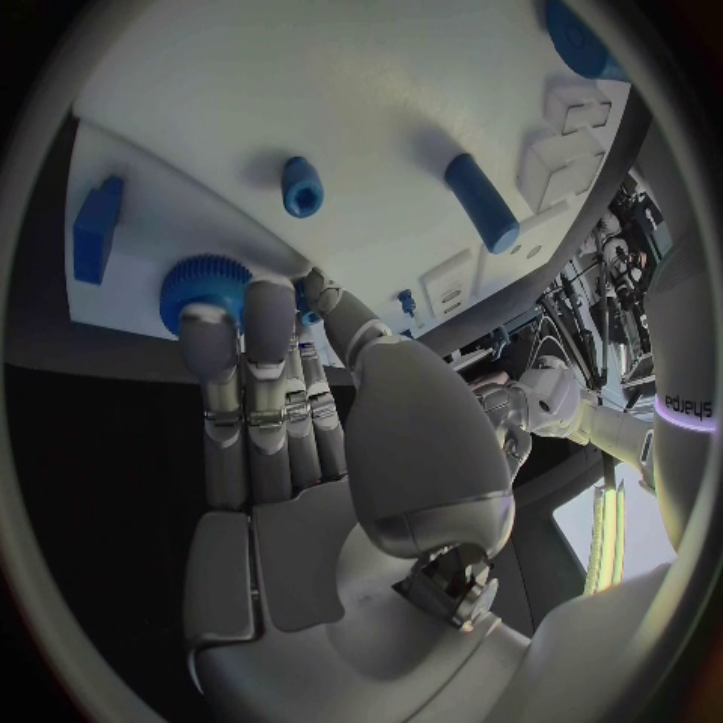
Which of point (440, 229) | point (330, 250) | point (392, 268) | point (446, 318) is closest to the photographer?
point (330, 250)

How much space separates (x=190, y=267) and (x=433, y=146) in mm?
116

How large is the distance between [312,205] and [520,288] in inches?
17.03

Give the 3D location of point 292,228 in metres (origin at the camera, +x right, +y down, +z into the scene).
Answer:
(-0.026, -0.045, 0.076)

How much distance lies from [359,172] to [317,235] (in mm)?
31

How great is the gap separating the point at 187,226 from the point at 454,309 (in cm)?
27.9

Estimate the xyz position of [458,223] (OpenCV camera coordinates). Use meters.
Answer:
(0.072, -0.077, 0.119)

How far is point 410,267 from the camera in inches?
6.01

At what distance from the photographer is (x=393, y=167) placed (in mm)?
66

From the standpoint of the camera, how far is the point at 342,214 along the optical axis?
3.19 inches

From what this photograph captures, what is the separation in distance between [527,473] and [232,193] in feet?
11.72

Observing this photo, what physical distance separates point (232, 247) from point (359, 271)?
8.0 cm

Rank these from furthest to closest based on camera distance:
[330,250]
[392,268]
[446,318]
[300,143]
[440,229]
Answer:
[446,318] → [392,268] → [440,229] → [330,250] → [300,143]

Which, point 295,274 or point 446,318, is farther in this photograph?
point 446,318

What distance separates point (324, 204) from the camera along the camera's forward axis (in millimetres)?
73

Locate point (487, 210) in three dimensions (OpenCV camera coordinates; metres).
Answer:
(0.052, -0.048, 0.061)

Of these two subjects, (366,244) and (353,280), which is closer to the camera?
(366,244)

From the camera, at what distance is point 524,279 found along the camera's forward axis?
0.28 meters

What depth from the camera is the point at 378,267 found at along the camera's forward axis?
13.6 cm

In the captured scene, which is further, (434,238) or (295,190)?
(434,238)

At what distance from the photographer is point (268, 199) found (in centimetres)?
6.1

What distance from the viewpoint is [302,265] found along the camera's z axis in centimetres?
11.4

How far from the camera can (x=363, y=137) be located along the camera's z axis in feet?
0.17
